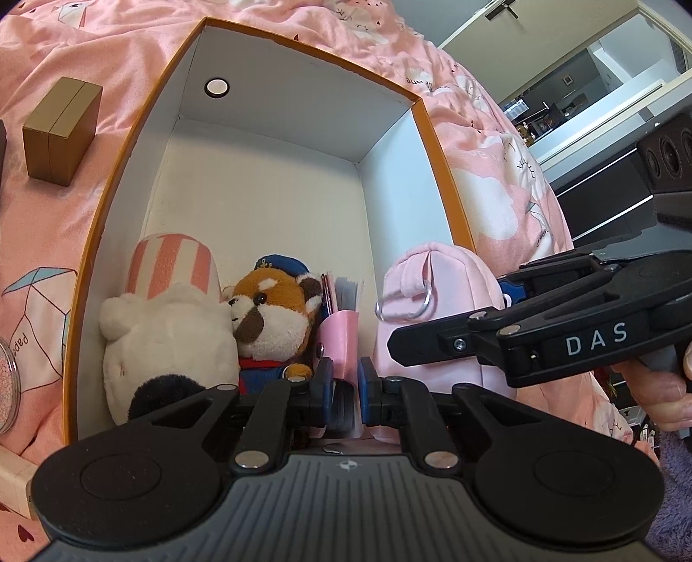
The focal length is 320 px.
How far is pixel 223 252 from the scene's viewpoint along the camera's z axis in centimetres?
24.0

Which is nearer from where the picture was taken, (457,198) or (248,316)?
(248,316)

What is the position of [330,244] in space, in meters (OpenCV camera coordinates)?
(-0.015, -0.040, 0.296)

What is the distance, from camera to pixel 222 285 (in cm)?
23.0

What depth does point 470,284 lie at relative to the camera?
0.494 feet

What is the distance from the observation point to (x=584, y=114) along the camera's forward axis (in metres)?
2.132

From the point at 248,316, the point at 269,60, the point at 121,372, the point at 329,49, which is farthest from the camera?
the point at 329,49

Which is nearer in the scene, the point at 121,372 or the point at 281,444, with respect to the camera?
the point at 281,444

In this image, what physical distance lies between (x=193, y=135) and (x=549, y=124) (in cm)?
473.1

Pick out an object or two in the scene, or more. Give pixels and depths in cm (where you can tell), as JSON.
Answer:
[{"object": "orange-rimmed box", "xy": [143, 143], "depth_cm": 14.1}, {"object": "pink holder", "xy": [342, 342]}, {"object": "red panda plush", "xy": [268, 320], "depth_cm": 17.5}, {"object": "white plush", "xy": [169, 346], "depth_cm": 12.1}]

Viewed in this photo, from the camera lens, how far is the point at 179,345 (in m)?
0.124

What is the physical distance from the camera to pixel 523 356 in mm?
95

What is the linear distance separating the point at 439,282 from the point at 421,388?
71 millimetres

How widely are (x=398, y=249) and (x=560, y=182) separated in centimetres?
197.1

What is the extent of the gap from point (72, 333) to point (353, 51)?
0.639m

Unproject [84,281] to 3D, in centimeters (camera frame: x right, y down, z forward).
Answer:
(-9.4, -0.2, 8.7)

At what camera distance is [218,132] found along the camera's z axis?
0.274 meters

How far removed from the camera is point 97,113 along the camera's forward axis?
167mm
